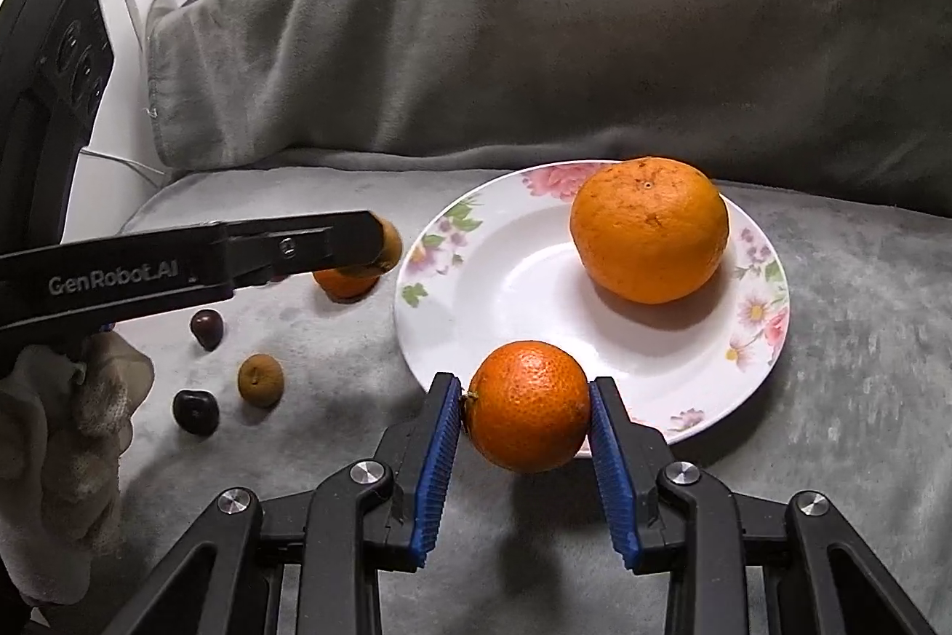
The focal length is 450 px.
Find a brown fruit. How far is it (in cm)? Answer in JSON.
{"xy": [259, 378], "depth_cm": 19.1}
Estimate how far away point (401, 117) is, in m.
0.333
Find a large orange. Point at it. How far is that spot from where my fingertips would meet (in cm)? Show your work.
Where the fingertips would meet: pixel (522, 397), depth ≈ 12.9 cm
Large orange: pixel (651, 223), depth ≈ 17.7 cm
Ahead = object depth − fingertip depth = 17.7 − 12.9 = 4.8 cm
Right of the fingertips ≈ 5.3 cm
Down from the fingertips ≈ -5.7 cm
Straight-line distance = √(ahead² + right² + down²) = √(4.8² + 5.3² + (-5.7)²) = 9.1 cm
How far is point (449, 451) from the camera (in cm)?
10.0
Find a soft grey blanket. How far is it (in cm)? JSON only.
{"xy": [444, 29], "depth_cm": 26.4}
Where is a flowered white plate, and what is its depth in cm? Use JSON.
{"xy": [493, 272], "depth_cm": 23.5}
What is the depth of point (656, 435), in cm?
9.3
